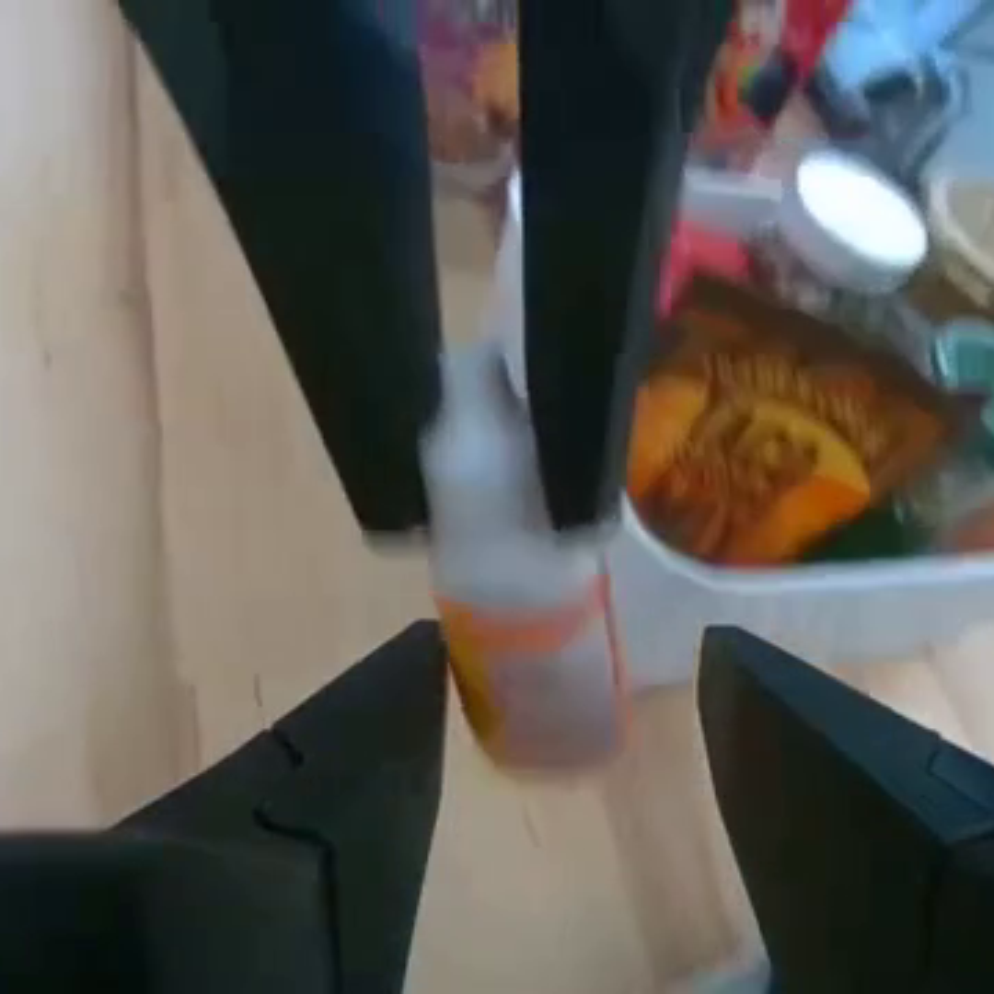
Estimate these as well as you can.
If an ultrasonic sensor beside the lens pinged both, which echo would return last: the white cap near <851, 219> or the small bottle near <520, 578>?
the white cap
If the picture were mirrored horizontally, on which side of the small bottle near <520, 578> would the white cap near <851, 219> show up, left or right?
left
For the white cap near <851, 219> to have a larger x coordinate than the small bottle near <520, 578>, which way must the x-axis increase across the image: left or right?
right
If a grayscale depth render shows close things white and distant things black, which would be whiter, the white cap near <851, 219> or the small bottle near <520, 578>?
the small bottle
